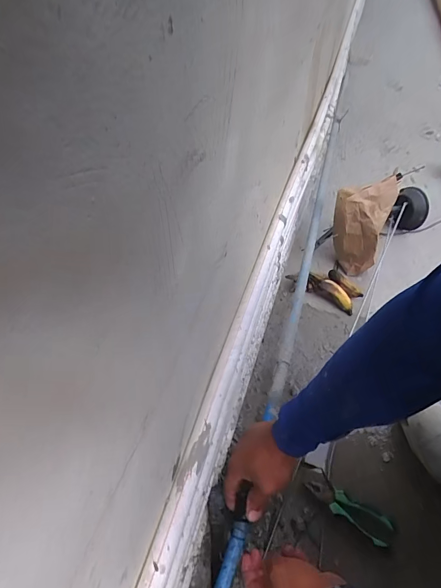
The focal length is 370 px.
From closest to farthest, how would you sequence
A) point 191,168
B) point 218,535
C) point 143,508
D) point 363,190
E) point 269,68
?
point 191,168 < point 143,508 < point 269,68 < point 218,535 < point 363,190

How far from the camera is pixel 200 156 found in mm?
235

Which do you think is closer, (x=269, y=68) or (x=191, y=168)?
(x=191, y=168)

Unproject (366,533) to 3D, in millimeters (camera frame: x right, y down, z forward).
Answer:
(230, 378, 583)

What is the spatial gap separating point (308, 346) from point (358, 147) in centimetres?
94.8

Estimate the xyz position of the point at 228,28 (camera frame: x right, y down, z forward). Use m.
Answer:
(0.005, -0.161, 0.225)

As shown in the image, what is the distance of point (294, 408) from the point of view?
1.653 feet

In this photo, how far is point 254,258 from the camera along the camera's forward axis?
62.4 centimetres

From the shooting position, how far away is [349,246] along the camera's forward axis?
91.1cm

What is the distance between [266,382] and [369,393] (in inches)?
13.94

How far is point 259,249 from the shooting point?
2.057 ft

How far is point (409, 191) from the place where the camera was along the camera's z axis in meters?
1.043

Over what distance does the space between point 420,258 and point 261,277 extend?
76.7 cm

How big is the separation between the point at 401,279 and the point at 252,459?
0.843 metres

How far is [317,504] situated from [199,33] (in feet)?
2.217

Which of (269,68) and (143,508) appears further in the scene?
(269,68)

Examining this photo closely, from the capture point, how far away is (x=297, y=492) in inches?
24.58

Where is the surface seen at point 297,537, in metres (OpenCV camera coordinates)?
(0.120, 0.383, 0.580)

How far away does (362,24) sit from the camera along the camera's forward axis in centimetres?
210.1

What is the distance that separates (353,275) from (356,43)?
5.611ft

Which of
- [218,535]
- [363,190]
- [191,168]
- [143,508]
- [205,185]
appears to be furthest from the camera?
[363,190]

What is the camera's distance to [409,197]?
1026mm

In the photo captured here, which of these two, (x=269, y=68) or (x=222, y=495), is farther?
(x=222, y=495)
